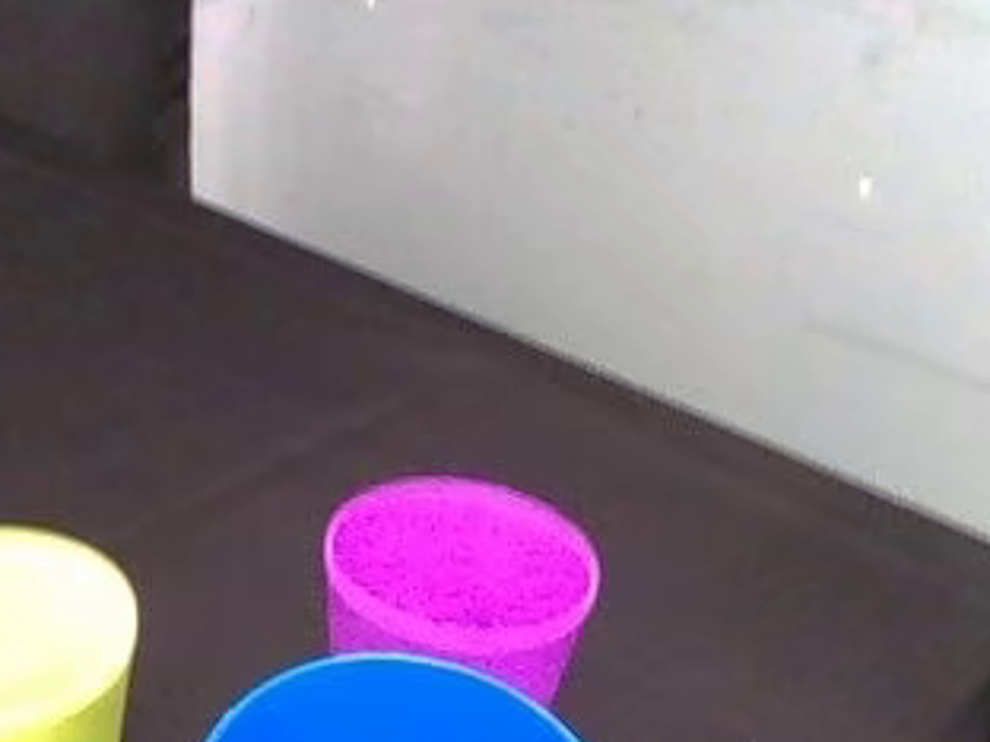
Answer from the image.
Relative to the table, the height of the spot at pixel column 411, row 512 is seven centimetres.
